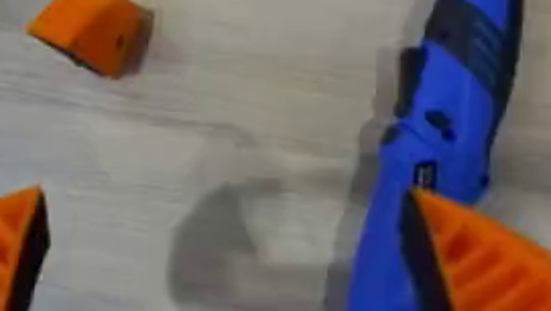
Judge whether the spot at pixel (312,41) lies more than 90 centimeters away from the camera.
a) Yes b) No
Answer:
b
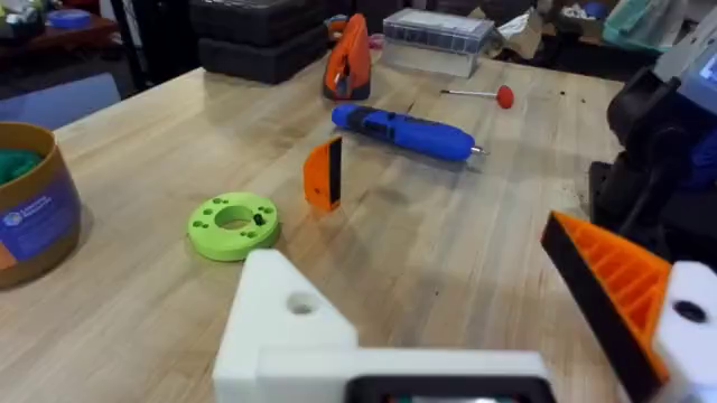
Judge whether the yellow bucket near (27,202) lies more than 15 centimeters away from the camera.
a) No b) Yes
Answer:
b
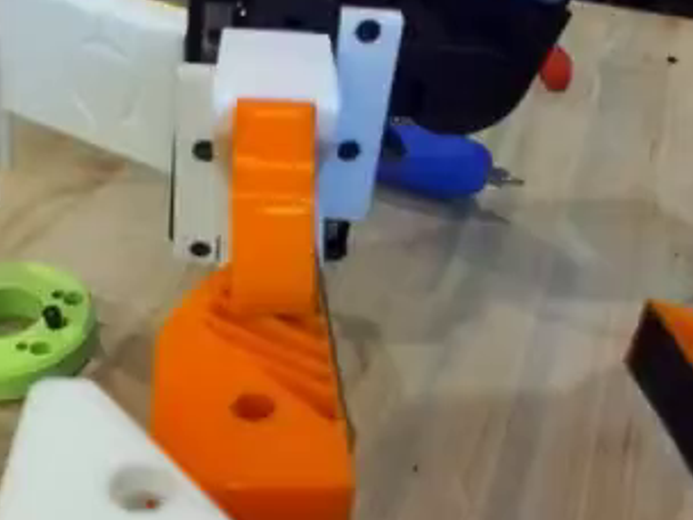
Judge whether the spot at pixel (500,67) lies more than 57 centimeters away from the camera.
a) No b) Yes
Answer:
a
